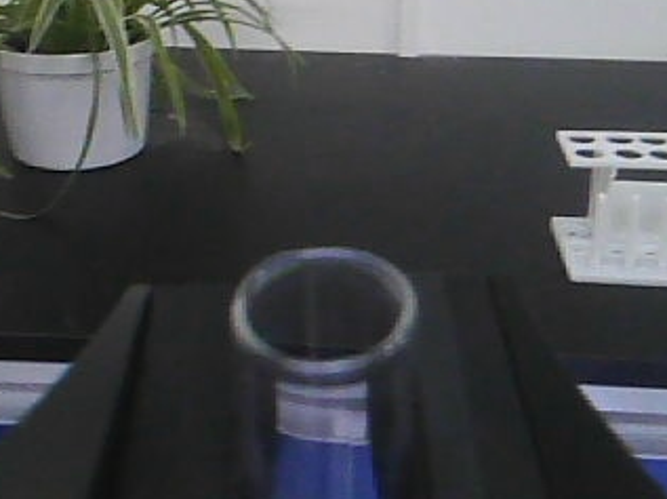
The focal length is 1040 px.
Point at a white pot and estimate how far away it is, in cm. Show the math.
Location: (41, 87)
Edge pixels: (2, 113), (149, 102)
Span in the image = sqrt((149 - 2)**2 + (113 - 102)**2) = 147 px
Actual span ~ 14.4 cm
Distance = focal length * actual span / span in the image = 1040 * 14.4 / 147 = 101.9 cm
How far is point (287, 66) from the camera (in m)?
1.379
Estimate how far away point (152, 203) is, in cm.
97.5
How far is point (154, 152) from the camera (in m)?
1.094
